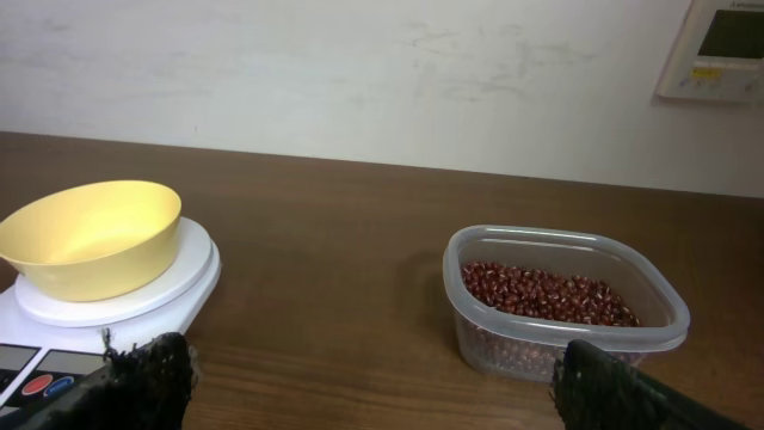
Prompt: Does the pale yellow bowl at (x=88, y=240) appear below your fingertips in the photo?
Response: no

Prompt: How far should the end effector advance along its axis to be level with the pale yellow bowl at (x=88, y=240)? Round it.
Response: 9 inches

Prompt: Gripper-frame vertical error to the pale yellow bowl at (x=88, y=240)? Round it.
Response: 3 inches down

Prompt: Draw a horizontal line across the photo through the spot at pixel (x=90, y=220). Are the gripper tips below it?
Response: yes

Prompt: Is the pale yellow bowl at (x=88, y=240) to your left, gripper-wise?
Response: yes

